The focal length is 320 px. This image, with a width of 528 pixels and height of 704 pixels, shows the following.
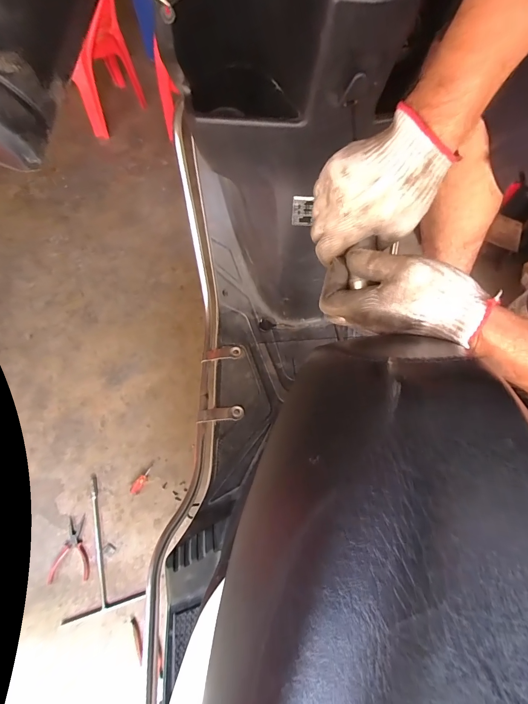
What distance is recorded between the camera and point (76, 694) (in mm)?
666

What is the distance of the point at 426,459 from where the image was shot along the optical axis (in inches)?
6.40

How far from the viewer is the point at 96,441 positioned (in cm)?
92.1

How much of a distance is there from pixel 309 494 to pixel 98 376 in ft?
3.27

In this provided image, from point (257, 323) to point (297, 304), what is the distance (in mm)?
113

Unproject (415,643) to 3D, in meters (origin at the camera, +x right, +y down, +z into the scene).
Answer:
(0.065, 0.125, 0.135)

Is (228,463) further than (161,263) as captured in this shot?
No

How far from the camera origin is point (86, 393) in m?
0.99

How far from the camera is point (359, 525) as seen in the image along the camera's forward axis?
0.17 metres

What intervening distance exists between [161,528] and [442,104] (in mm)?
969

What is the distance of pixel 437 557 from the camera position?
5.83 inches

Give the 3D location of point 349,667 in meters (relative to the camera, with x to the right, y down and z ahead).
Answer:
(0.039, 0.144, 0.144)

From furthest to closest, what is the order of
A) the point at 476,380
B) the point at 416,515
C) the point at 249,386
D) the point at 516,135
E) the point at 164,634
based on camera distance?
the point at 249,386 → the point at 164,634 → the point at 516,135 → the point at 476,380 → the point at 416,515

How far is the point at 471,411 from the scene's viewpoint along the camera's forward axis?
185 millimetres

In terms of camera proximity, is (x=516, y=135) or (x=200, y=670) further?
(x=516, y=135)

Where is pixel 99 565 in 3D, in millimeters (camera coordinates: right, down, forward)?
(-417, 539, 800)

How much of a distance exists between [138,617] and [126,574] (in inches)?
3.85

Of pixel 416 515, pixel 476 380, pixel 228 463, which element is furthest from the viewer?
pixel 228 463

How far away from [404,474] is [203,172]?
0.64 m

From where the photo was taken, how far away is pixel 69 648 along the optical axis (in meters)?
0.73

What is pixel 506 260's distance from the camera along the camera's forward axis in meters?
1.12

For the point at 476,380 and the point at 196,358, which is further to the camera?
the point at 196,358
